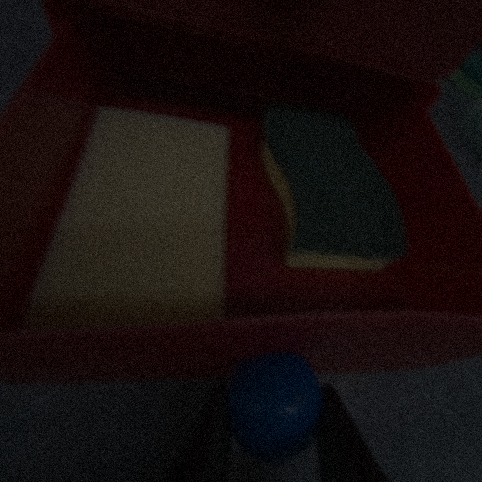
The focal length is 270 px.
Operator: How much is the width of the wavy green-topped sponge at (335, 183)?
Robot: 7.0 centimetres.
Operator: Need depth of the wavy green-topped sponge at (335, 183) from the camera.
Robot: 16.2 centimetres.
